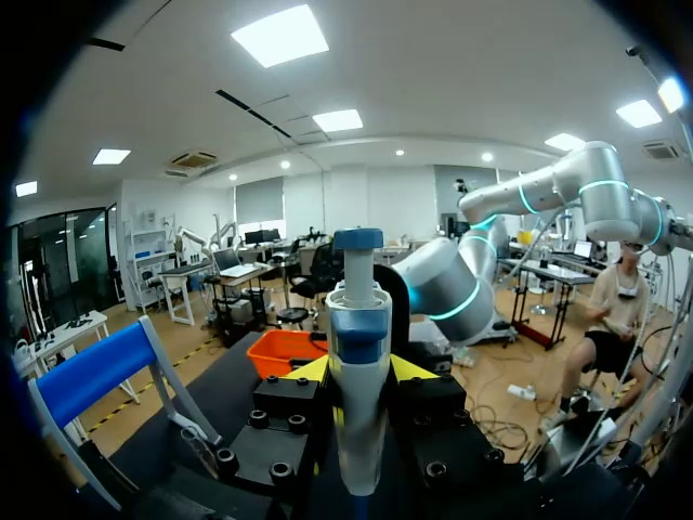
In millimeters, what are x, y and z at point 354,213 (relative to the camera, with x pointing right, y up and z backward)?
(-65, 1289, -5115)

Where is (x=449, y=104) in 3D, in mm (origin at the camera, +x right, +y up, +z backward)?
(1116, 2011, -2078)

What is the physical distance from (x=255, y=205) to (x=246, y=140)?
9.532 feet

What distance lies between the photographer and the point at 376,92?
1949 mm

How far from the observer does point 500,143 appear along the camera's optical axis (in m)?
2.951

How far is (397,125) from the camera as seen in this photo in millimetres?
2865

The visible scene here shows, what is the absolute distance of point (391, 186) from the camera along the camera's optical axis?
4994mm

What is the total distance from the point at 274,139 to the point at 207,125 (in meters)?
1.228

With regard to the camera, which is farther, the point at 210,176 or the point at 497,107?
the point at 210,176

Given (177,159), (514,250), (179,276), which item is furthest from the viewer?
(514,250)

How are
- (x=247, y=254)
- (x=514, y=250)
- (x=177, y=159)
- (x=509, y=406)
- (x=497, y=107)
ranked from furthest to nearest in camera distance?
(x=247, y=254)
(x=514, y=250)
(x=177, y=159)
(x=497, y=107)
(x=509, y=406)

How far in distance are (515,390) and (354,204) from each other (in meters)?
4.704

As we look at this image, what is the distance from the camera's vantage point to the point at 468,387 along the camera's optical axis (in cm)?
138.0

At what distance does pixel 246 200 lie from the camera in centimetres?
555.4

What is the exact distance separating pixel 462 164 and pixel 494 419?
5.128m

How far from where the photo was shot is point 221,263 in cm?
204.3

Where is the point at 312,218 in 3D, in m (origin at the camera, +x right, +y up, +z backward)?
(-1.095, 1.274, -5.416)

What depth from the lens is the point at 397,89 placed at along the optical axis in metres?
1.862

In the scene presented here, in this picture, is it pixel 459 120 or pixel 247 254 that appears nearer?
pixel 459 120

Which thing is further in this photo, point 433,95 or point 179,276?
point 179,276

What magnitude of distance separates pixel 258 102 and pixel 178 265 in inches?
145.97

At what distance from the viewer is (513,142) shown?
2.815 meters

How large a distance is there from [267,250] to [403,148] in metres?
3.808
